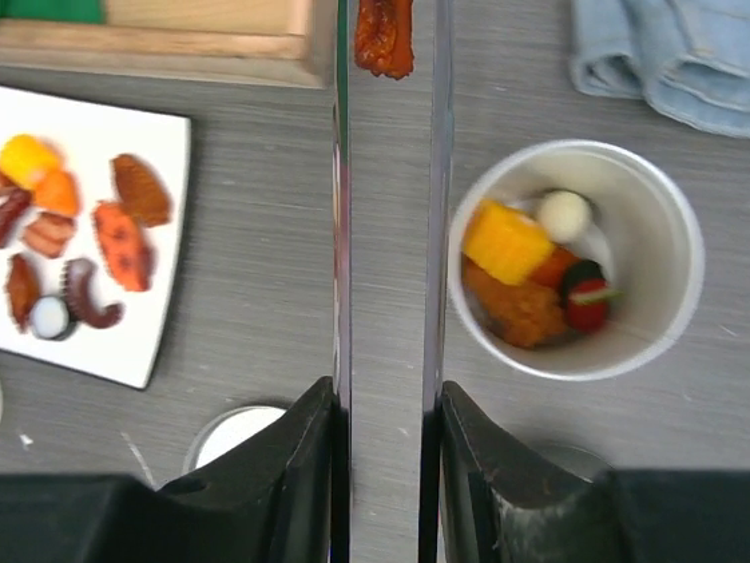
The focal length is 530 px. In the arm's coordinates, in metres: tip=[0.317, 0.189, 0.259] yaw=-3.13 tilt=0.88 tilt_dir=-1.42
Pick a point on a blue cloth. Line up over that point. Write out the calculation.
Blue cloth: pixel (710, 60)
Spot straight below the gripper: (447, 349)
Error right in the image ≈ 0.160 m
Error up in the image ≈ 0.175 m
Image right, in the arm's axes = (cos(yaw), sin(yaw)) = (cos(-3.13), sin(-3.13)) = (-1.000, -0.012)
Image up, in the arm's axes = (-sin(yaw), cos(yaw)) = (0.012, -1.000)
Move = error right × image right + error up × image up = 0.160 × (-1.000, -0.012) + 0.175 × (0.012, -1.000) = (-0.158, -0.177) m
Goal = tip + move = (0.317, 0.189) + (-0.158, -0.177) = (0.159, 0.012) m
Length of the move = √((-0.158)² + (-0.177)²) = 0.237 m
Lined up to begin with (within 0.02 m)? 0.237 ≥ 0.02, so no
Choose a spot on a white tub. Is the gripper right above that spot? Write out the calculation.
White tub: pixel (685, 228)
Spot straight below the gripper: (447, 349)
Error right in the image ≈ 0.112 m
Error up in the image ≈ 0.059 m
Image right, in the arm's axes = (cos(yaw), sin(yaw)) = (cos(-3.13), sin(-3.13)) = (-1.000, -0.012)
Image up, in the arm's axes = (-sin(yaw), cos(yaw)) = (0.012, -1.000)
Move = error right × image right + error up × image up = 0.112 × (-1.000, -0.012) + 0.059 × (0.012, -1.000) = (-0.111, -0.060) m
Goal = tip + move = (0.317, 0.189) + (-0.111, -0.060) = (0.206, 0.129) m
Length of the move = √((-0.111)² + (-0.060)²) = 0.126 m
Lined up (within 0.02 m)? 0.126 ≥ 0.02, so no
